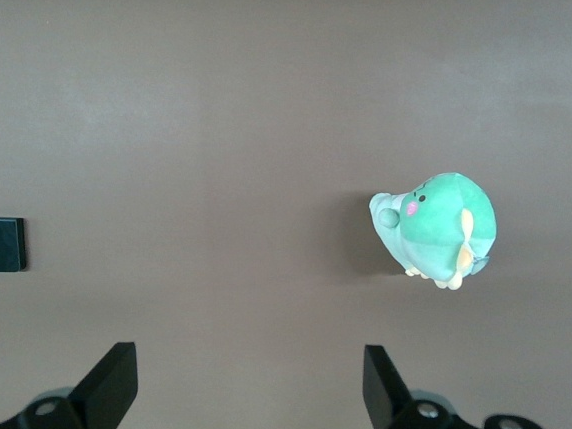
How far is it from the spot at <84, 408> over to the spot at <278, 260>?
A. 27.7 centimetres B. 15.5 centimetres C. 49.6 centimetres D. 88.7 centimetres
C. 49.6 centimetres
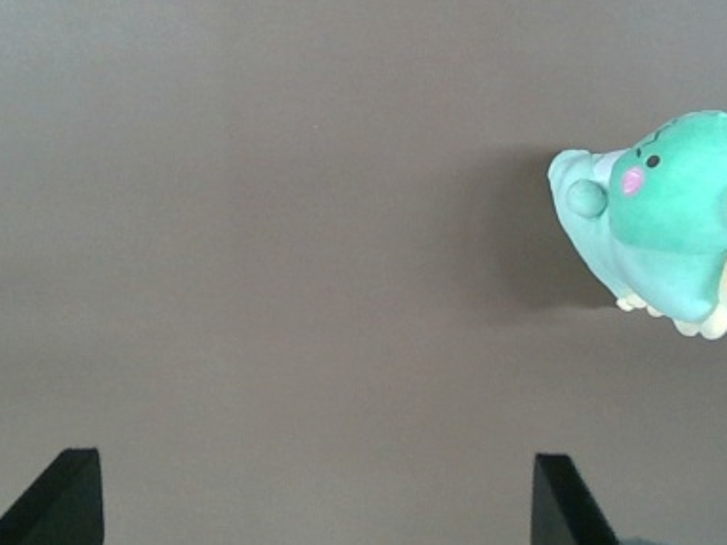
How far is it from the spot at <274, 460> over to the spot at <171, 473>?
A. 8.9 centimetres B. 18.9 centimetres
A. 8.9 centimetres
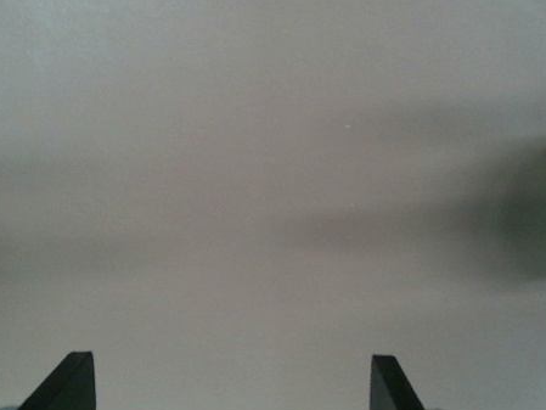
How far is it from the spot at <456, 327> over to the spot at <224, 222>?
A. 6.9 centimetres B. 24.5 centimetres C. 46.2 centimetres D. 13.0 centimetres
B. 24.5 centimetres
